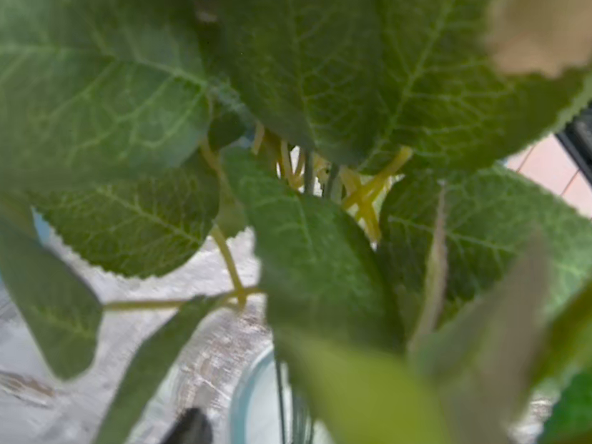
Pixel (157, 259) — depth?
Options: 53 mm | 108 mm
108 mm
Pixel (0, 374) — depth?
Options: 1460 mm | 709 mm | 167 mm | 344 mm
344 mm
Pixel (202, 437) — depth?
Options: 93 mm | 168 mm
93 mm
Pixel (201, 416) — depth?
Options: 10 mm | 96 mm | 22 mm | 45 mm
96 mm
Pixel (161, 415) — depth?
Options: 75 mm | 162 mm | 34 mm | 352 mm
352 mm
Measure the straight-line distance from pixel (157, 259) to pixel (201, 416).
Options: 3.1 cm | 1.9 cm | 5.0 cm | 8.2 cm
3.1 cm
